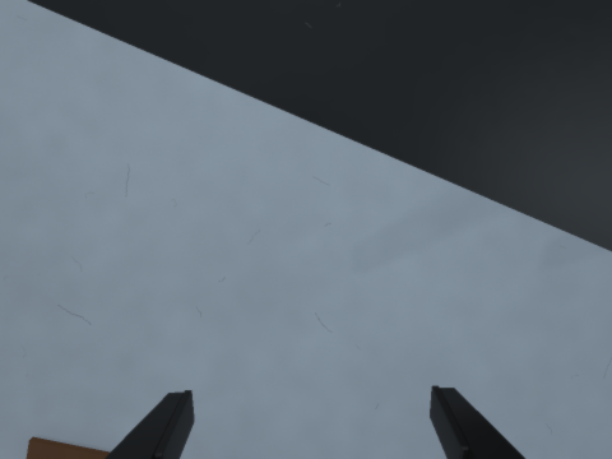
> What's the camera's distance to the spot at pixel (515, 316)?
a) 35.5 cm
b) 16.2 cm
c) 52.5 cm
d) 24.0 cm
b)
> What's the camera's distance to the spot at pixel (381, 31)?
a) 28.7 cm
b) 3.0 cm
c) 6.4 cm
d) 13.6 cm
d)
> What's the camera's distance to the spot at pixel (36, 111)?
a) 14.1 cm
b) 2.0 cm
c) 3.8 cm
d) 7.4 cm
a)
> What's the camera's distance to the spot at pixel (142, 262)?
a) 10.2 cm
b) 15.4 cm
b)
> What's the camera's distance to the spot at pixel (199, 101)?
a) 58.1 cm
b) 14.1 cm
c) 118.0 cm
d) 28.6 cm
b)
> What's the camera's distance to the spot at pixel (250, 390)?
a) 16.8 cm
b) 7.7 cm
a)
